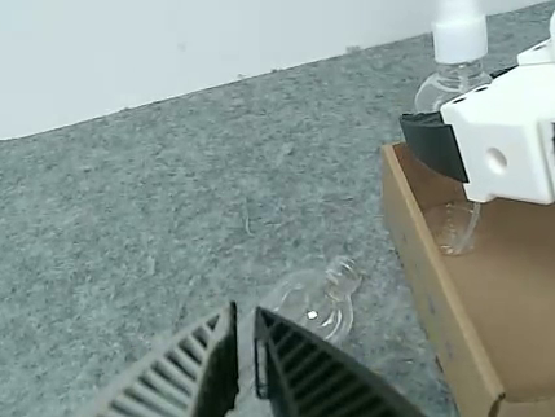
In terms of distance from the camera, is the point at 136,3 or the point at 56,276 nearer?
the point at 56,276

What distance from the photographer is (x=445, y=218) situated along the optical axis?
0.34 metres

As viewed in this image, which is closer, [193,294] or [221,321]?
[221,321]

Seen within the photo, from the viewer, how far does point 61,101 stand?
0.56 meters

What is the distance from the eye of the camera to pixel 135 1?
530mm

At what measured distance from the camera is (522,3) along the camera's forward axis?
0.60 metres

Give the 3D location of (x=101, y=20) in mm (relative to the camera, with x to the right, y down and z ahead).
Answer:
(-156, -167, 533)

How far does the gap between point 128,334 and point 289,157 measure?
0.18 metres

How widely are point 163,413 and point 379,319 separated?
0.23 metres

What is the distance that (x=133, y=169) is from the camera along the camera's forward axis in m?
0.46

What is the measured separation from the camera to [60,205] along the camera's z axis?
0.44m

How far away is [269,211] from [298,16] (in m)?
0.25

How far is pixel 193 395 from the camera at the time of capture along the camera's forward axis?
99 millimetres

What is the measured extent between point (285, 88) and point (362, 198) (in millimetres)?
166

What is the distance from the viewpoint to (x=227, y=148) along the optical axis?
1.535 ft

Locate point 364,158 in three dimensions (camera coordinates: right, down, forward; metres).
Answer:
(0.065, -0.037, 0.434)

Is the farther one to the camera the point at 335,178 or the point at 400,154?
the point at 335,178
